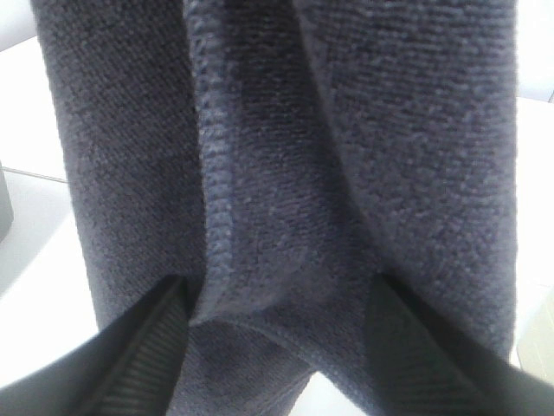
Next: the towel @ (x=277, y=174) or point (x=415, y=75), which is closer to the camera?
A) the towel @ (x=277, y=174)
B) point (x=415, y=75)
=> B)
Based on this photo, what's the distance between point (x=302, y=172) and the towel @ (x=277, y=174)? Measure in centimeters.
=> 0.8 cm
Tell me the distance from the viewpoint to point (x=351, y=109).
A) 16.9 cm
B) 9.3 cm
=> B)
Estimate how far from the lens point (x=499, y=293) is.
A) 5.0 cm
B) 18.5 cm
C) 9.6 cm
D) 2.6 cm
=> C)
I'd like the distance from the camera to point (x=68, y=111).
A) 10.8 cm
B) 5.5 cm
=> A)
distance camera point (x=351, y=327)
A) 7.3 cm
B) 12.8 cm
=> B)
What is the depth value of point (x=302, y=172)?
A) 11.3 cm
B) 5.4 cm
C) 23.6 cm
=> A)
